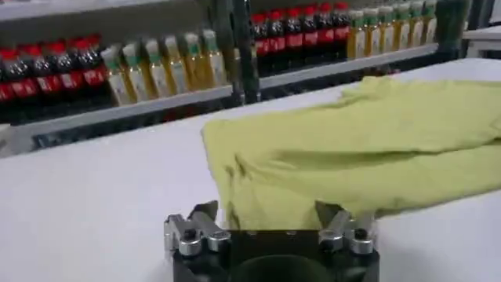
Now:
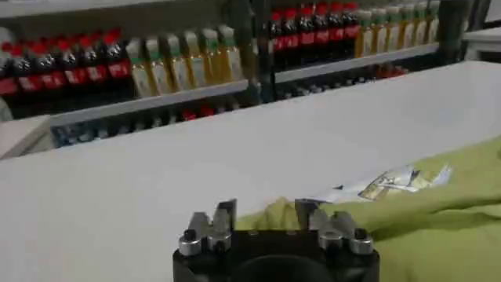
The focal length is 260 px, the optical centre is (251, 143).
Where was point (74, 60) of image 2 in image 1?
[47, 67]
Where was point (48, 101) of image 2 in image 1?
[20, 110]
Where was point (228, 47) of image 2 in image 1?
[210, 51]
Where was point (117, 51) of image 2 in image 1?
[92, 57]
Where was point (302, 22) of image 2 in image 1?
[289, 24]
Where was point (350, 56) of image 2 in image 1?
[341, 59]
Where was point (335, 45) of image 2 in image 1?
[325, 47]
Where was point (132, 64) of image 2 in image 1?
[108, 70]
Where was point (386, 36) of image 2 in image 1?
[380, 37]
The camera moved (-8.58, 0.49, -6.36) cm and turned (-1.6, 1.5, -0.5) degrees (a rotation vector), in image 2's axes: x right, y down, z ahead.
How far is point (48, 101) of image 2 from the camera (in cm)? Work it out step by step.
In image 1: (20, 110)
Lens distortion: small
With the camera's turn undone = (20, 110) rotated by (1.6, -1.5, 0.5) degrees = (7, 100)
Shift in x = 7 - 48 = -41 px
Pixels from centre = 7 - 251 = -244 px
Depth = (focal length * move right - pixels from centre * move ahead) / shift = (260 * (-8.58) - (-244) * (-6.36)) / (-41) = (-2230.8 - 1551.84) / (-41) = -3782.64 / (-41) = 92.3 cm
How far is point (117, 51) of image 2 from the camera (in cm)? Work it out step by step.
In image 1: (92, 57)
Lens distortion: small
With the camera's turn undone = (92, 57) rotated by (1.6, -1.5, 0.5) degrees = (82, 46)
Shift in x = 82 - 117 = -35 px
Pixels from centre = 82 - 251 = -169 px
Depth = (focal length * move right - pixels from centre * move ahead) / shift = (260 * (-8.58) - (-169) * (-6.36)) / (-35) = (-2230.8 - 1074.84) / (-35) = -3305.64 / (-35) = 94.4 cm
